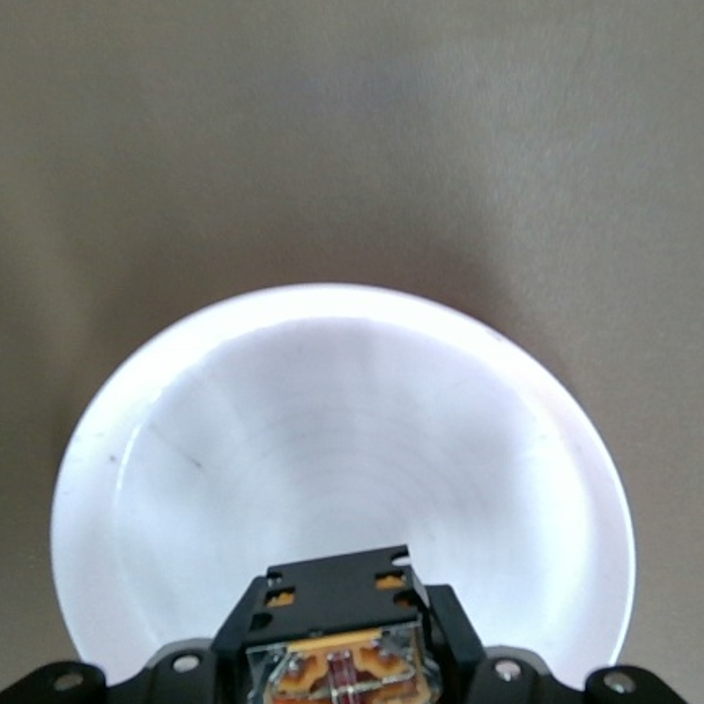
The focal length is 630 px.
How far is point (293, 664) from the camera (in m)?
0.117
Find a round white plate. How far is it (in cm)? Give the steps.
Location: (301, 421)
Opposite edges: (57, 482), (620, 486)
Apparent size = √((620 − 57)² + (486 − 482)²) = 563 px
True size ≈ 17.4 cm
Distance from the camera = focal length × true size ÷ apparent size = 630 × 17.4 ÷ 563 = 19.5 cm
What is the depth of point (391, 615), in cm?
12.3
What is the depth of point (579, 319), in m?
0.191
